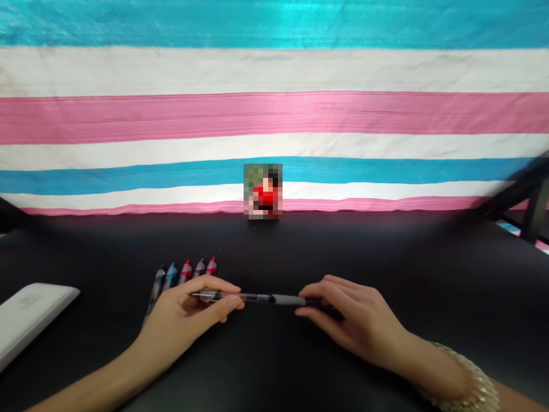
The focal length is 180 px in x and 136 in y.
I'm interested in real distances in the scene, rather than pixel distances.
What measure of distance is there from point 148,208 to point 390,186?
0.562 m

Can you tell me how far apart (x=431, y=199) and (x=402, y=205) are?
0.071 m

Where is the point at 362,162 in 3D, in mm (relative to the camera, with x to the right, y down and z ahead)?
(171, -112, 350)

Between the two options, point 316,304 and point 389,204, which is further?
point 389,204

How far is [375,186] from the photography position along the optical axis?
1.337 feet

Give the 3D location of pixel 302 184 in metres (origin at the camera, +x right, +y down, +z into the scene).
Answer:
(0.061, -0.063, 0.398)

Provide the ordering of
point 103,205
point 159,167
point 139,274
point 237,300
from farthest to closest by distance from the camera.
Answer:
point 139,274 > point 103,205 > point 159,167 > point 237,300

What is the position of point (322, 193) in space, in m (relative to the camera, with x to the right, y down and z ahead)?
(0.111, -0.041, 0.414)

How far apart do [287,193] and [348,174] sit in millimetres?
139

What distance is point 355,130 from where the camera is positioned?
30.1 cm

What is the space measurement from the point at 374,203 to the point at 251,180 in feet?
1.025

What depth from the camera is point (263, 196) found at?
1.281ft

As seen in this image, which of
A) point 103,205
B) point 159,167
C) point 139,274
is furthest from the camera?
point 139,274

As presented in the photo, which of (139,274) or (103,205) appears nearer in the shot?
(103,205)

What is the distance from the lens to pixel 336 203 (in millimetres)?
442

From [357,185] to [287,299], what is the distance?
33.0cm

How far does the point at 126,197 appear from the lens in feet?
1.150

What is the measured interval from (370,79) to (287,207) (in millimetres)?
319

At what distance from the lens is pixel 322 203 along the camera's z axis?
1.444 ft

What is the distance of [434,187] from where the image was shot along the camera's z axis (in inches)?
16.81

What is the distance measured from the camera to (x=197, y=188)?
0.363 meters

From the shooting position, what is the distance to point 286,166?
0.362 meters

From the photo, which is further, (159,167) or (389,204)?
(389,204)
